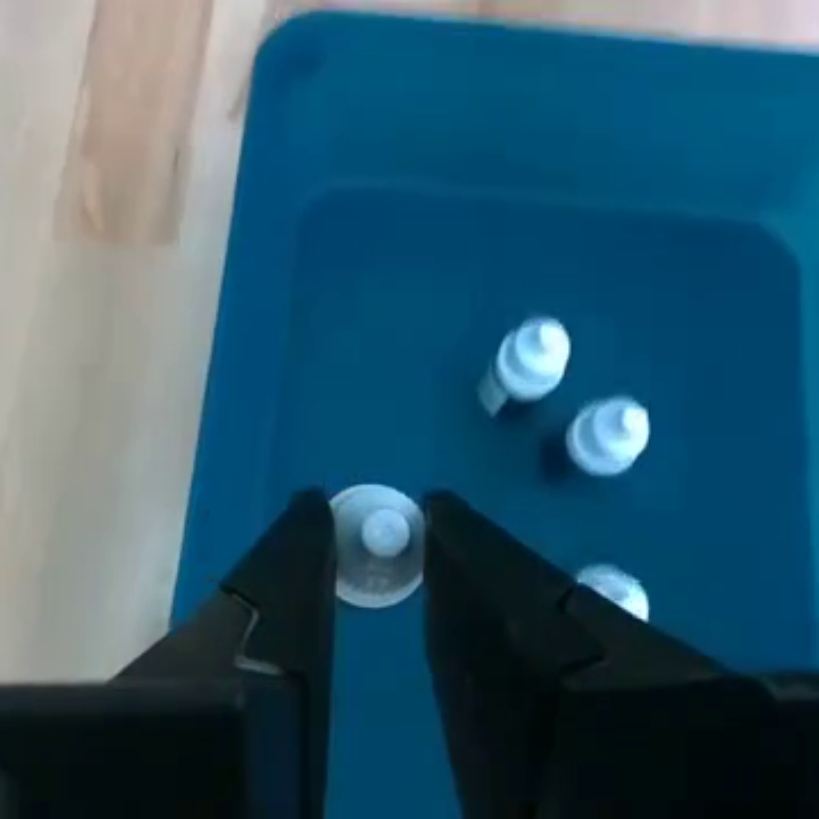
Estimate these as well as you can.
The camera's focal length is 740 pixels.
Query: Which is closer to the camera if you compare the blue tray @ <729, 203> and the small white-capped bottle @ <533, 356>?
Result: The small white-capped bottle
